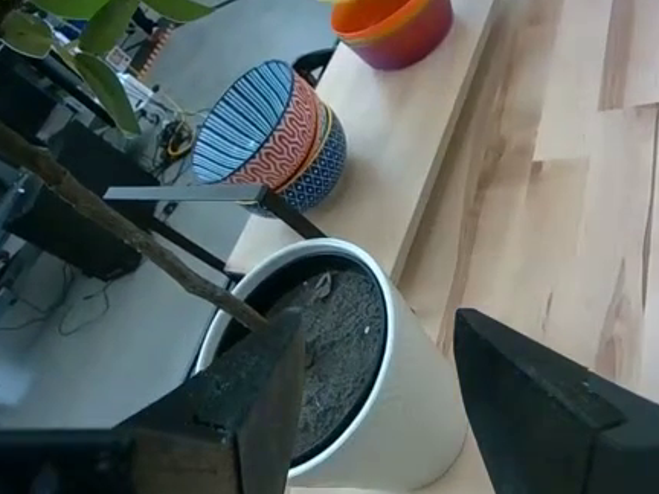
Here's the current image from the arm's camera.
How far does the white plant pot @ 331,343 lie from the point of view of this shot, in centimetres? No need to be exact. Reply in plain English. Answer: The z-distance from the camera to the white plant pot @ 331,343 is 27 centimetres.
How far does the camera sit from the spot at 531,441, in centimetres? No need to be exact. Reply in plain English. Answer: Along the camera's viewing axis, the spot at 531,441 is 7 centimetres out.
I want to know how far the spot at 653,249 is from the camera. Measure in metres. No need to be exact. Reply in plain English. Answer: The camera is separated from the spot at 653,249 by 0.32 metres.
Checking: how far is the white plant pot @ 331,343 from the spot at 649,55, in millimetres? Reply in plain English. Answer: The estimated distance from the spot at 649,55 to the white plant pot @ 331,343 is 353 millimetres.
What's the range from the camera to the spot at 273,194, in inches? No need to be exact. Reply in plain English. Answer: From the viewpoint of this photo, the spot at 273,194 is 11 inches away.
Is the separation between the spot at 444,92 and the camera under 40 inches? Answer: yes
